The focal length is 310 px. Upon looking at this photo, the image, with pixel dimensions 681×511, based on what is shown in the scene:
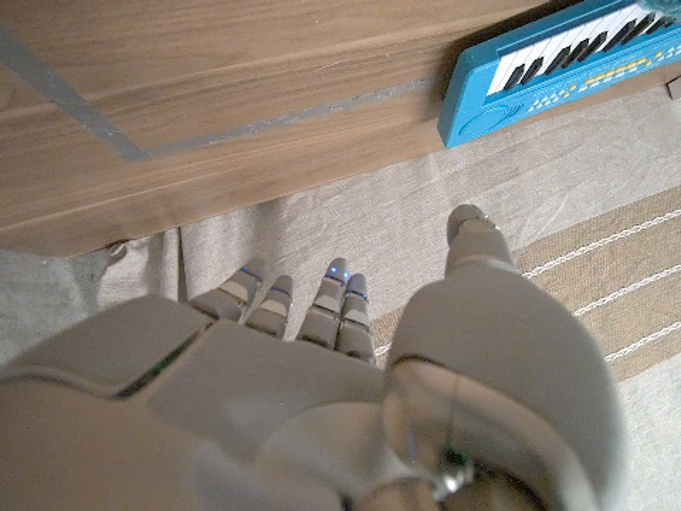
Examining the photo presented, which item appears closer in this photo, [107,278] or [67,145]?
[67,145]

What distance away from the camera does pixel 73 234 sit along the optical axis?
450mm

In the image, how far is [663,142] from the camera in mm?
700

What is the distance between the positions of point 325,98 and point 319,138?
81mm

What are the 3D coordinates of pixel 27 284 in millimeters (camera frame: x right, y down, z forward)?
(-414, 37, 443)

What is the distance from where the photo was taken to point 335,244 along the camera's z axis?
23.39 inches

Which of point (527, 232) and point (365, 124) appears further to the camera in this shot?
point (527, 232)

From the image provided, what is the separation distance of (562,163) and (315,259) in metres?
0.57

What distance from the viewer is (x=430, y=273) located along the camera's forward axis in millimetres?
611

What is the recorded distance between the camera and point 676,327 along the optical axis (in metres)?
0.65

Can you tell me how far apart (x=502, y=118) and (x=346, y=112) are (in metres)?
0.21

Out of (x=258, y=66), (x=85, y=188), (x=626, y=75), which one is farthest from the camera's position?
(x=626, y=75)

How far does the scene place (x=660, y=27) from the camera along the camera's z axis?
338 millimetres

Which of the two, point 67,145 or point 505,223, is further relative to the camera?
point 505,223

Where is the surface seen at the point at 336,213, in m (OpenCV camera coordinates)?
(-0.005, -0.072, 0.602)

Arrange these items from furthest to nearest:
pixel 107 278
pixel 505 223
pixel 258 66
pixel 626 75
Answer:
1. pixel 505 223
2. pixel 107 278
3. pixel 626 75
4. pixel 258 66

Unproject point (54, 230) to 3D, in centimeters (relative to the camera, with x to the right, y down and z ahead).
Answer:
(-35.8, -2.8, 42.0)

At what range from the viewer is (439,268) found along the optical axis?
0.61 meters

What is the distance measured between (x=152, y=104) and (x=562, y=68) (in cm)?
42.0

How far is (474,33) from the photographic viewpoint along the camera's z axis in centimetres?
30.6

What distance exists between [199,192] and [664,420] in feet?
3.23

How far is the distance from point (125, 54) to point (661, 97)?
1.06 metres

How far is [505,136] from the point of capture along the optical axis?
0.66m
